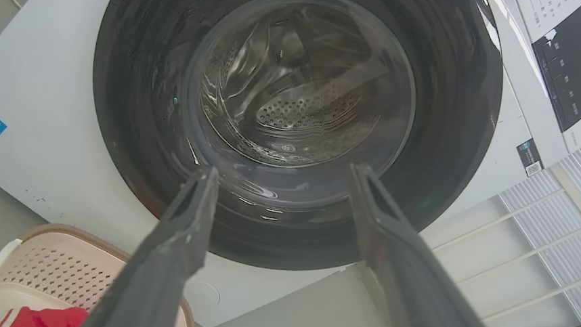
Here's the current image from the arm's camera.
Operator: Which one is more in the foreground, the surface at (87, 8) or the surface at (147, 186)?
Robot: the surface at (87, 8)
Operator: How far away from the viewer does the surface at (489, 164) sit (cm)?
Robot: 50.6 cm
Operator: Estimate the true distance between the surface at (87, 8) and the surface at (489, 164). Report lengths in cm.
Robot: 58.6 cm
Operator: Would you say the surface at (81, 107) sits under 88 cm away from the camera? Return a boolean.
Robot: true
